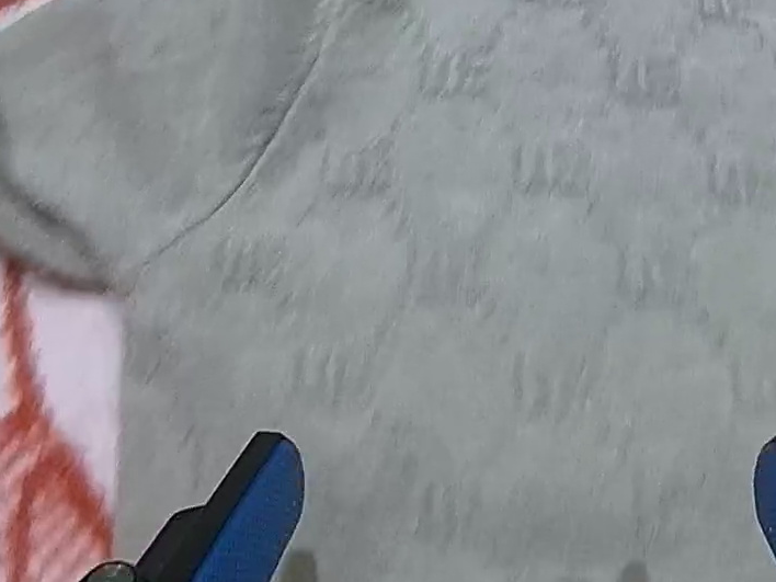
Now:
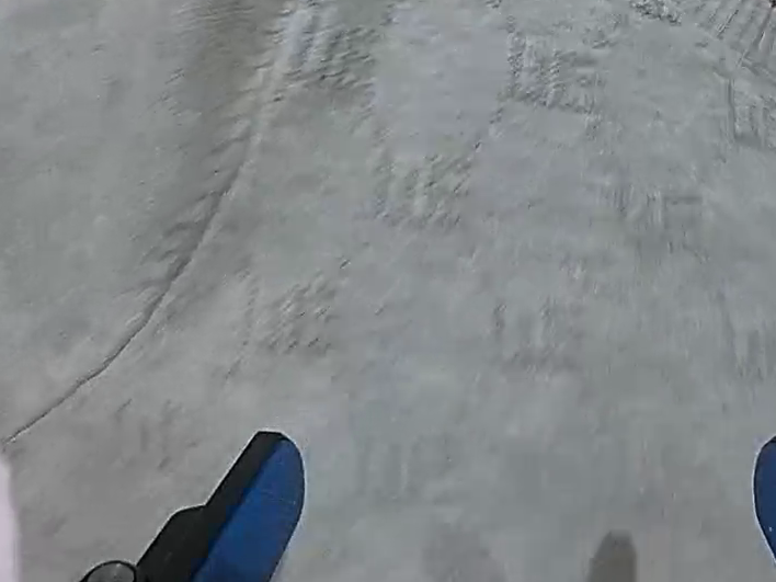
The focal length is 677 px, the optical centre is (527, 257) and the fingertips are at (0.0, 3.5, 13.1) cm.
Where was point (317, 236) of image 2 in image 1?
[375, 108]
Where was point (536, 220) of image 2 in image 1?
[545, 85]
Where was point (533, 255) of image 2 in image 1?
[542, 108]
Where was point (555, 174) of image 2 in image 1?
[557, 52]
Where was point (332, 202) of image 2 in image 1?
[386, 83]
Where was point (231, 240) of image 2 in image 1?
[309, 115]
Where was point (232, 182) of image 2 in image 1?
[309, 74]
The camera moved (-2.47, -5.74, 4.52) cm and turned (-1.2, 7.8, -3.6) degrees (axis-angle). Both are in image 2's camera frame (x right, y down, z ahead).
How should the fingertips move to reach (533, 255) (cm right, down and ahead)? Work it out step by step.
Match in image 1: (542, 108)
Lens distortion: small
Corrected for the turn = (542, 108) rotated by (1.2, -7.8, 3.6) degrees = (459, 91)
Disparity in y = 91 − 255 = -164 px
Pixels from centre = 91 − 257 = -166 px
Depth = (focal length × move down − pixels from centre × move ahead) ÷ disparity = (677 × (-5.74) − (-166) × 4.52) ÷ (-164) = (-3885.98 − (-750.32)) ÷ (-164) = -3135.66 ÷ (-164) = 19.1 cm
Right of the camera = (x − centre x) × depth ÷ focal length = (533 − 527) × 19.1 ÷ 677 = 0.2 cm
Down from the camera = (y − centre y) × depth ÷ focal length = (255 − 257) × 19.1 ÷ 677 = -0.1 cm
From the fingertips = (right, down, depth) − fingertips = (0.2, -0.1, 19.1) − (0.0, 3.5, 13.1) = (0.2, -3.6, 6.0) cm
Between the fingers? no
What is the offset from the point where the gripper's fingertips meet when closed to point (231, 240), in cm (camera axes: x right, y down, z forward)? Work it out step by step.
Match in image 1: (309, 115)
Lens distortion: large, but it mostly cancels out here
Corrected for the turn = (309, 115) rotated by (1.2, -7.8, 3.6) degrees = (211, 75)
Disparity in y = 75 − 240 = -165 px
Pixels from centre = 75 − 257 = -182 px
Depth = (focal length × move down − pixels from centre × move ahead) ÷ disparity = (677 × (-5.74) − (-182) × 4.52) ÷ (-165) = (-3885.98 − (-822.64)) ÷ (-165) = -3063.34 ÷ (-165) = 18.6 cm
Right of the camera ≈ -8.7 cm
Down from the camera ≈ -0.5 cm
From the fingertips = (right, down, depth) − fingertips = (-8.7, -0.5, 18.6) − (0.0, 3.5, 13.1) = (-8.7, -4.0, 5.5) cm
Between the fingers? no
